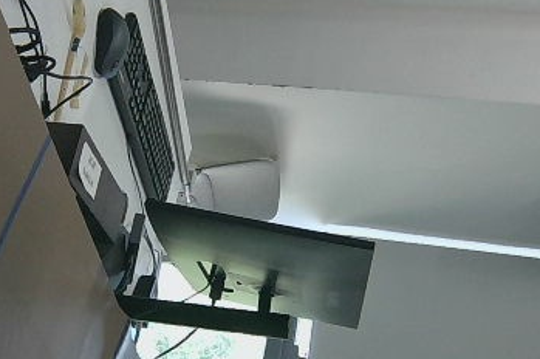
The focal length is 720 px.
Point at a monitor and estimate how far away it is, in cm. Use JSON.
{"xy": [280, 268], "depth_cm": 108.2}
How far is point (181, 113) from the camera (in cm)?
162.6
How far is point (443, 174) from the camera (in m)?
2.463
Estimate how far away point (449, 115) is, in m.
2.238
